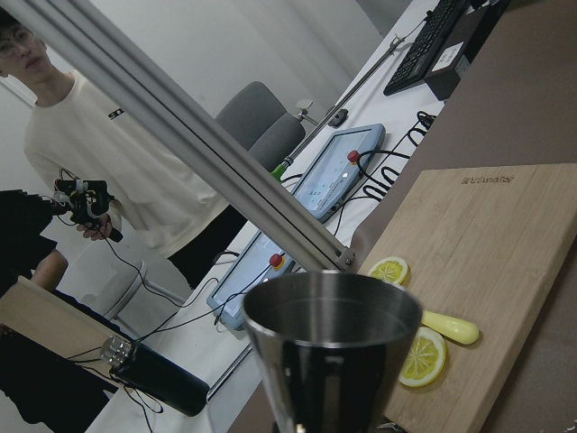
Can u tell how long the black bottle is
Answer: 22.9 centimetres
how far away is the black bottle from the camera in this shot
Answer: 77.5 centimetres
